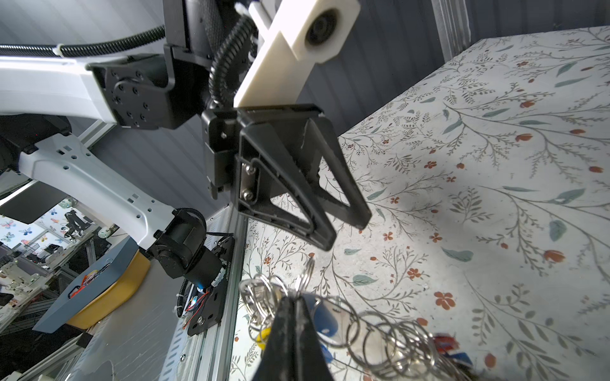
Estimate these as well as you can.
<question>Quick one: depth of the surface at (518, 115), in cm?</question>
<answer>30.4 cm</answer>
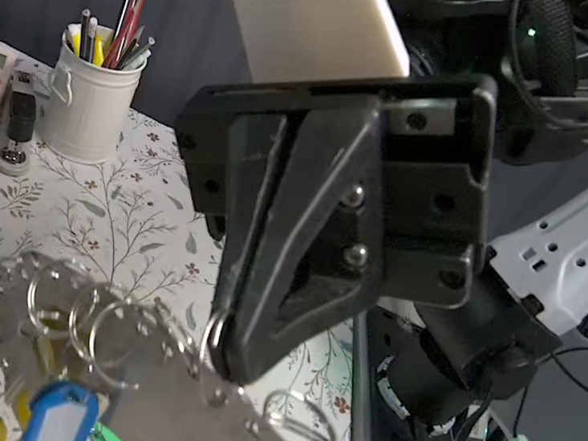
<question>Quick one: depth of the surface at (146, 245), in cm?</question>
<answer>53.0 cm</answer>
